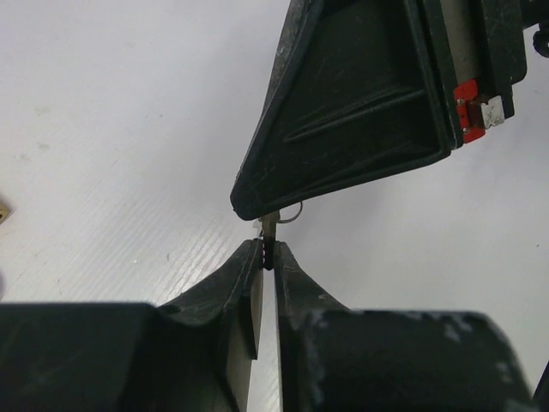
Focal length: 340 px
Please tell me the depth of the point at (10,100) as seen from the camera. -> About 267 millimetres
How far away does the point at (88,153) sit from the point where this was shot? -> About 266 millimetres
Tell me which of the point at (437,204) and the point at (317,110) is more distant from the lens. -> The point at (437,204)
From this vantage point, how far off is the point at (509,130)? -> About 307 millimetres
